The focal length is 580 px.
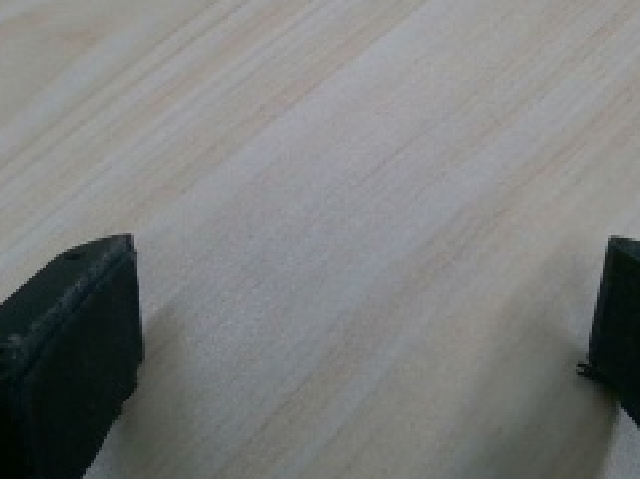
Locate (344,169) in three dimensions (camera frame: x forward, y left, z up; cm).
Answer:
(12.8, -0.5, 1.5)

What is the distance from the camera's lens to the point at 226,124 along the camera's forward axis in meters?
0.13

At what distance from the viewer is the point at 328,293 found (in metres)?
0.12

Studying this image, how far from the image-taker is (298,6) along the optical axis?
0.15 meters

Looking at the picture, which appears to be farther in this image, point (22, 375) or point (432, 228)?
point (432, 228)

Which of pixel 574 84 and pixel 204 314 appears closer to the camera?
pixel 204 314

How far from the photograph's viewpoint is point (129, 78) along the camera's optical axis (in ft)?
0.46

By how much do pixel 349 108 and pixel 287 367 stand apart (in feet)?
0.20

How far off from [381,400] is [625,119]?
0.287ft

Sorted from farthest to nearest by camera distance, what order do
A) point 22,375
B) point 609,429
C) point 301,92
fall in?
point 301,92, point 609,429, point 22,375

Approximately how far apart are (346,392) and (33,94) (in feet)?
0.33

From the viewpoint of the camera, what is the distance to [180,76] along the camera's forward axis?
13.9 centimetres

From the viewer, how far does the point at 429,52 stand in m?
0.14

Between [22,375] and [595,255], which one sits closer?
[22,375]

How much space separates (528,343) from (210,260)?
0.211 feet

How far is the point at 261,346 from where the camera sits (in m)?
0.11

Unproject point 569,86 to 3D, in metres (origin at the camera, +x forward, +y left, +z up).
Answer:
(0.138, -0.059, 0.037)

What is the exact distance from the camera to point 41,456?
6.4cm

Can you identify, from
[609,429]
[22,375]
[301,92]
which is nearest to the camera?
[22,375]

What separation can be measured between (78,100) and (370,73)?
0.229 feet

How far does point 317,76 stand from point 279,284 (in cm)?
5.4

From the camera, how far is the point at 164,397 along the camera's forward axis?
106 millimetres

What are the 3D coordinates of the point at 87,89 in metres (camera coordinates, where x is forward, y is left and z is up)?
(0.137, 0.056, 0.036)
